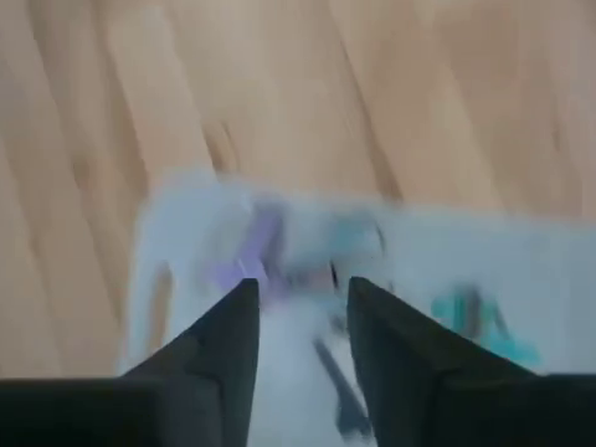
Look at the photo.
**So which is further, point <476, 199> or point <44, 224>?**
point <44, 224>

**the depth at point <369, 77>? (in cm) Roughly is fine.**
22

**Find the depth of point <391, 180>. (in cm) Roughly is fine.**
22

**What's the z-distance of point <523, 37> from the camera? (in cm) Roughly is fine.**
21

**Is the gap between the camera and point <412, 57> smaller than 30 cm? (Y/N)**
Y.

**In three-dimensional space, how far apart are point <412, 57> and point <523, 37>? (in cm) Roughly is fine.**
5

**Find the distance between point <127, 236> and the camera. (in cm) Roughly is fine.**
24

